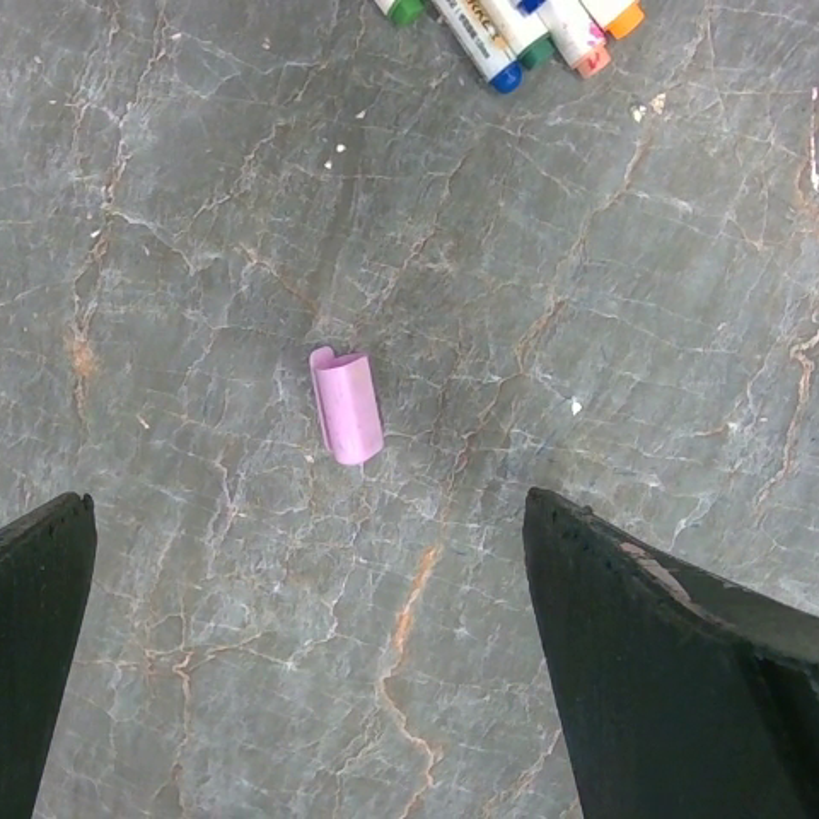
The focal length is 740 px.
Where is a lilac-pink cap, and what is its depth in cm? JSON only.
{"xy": [347, 401], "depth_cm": 27.5}
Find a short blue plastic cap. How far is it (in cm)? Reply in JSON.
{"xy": [507, 81], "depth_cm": 24.9}
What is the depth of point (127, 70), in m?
0.27
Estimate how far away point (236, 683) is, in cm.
34.0
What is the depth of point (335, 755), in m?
0.34
